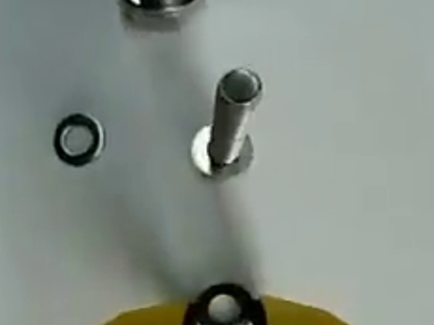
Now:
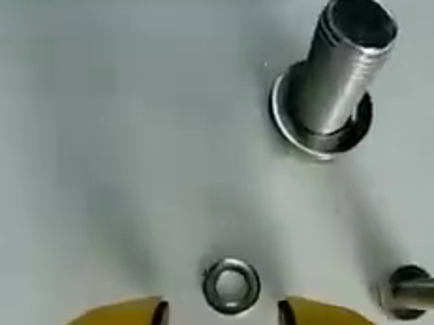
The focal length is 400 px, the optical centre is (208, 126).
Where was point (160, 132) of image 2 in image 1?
[46, 23]
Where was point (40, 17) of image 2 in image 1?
out of view
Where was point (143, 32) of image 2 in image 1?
out of view
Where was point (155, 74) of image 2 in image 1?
out of view
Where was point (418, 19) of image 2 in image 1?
out of view
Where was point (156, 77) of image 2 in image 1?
out of view
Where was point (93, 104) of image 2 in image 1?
out of view
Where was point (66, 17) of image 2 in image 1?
out of view
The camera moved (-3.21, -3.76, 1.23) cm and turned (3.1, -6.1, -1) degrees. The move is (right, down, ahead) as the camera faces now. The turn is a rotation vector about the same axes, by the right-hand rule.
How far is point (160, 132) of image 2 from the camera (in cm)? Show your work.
In image 1: (46, 23)
Lens distortion: too large to triangulate
Depth ≈ 14.9 cm
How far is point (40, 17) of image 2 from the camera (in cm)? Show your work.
In image 1: out of view, so can't triangulate
Depth ≈ 17.3 cm
